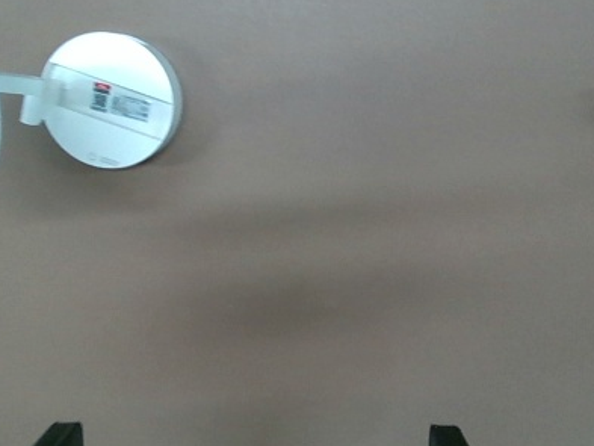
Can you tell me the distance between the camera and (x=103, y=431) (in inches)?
24.88

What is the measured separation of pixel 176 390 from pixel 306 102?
32.8 cm

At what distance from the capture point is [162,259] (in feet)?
1.901

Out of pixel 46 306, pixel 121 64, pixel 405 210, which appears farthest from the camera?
pixel 46 306

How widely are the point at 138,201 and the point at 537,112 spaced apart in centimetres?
38.3

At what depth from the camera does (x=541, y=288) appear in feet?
1.886

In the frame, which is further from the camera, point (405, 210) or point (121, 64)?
point (405, 210)

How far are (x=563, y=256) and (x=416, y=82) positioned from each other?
0.222 m

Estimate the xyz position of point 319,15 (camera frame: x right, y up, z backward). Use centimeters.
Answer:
(2.0, 18.4, -51.7)

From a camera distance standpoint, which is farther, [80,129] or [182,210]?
[182,210]

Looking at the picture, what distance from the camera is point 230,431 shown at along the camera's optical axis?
0.628 m

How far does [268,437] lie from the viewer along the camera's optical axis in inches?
24.73

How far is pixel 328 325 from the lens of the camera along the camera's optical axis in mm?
592

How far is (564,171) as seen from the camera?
1.792 ft

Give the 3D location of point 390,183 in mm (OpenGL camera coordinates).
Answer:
(88, 37, -553)

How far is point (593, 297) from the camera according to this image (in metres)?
0.576

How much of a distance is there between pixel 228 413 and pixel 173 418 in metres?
0.060

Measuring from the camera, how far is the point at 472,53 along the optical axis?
0.521m

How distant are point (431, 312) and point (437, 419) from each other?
0.393ft

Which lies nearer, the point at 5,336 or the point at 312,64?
the point at 312,64

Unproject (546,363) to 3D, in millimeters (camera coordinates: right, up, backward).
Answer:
(253, -142, -594)

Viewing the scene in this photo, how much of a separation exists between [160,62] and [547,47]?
34.1 centimetres

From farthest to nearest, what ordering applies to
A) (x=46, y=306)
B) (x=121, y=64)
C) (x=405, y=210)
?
1. (x=46, y=306)
2. (x=405, y=210)
3. (x=121, y=64)
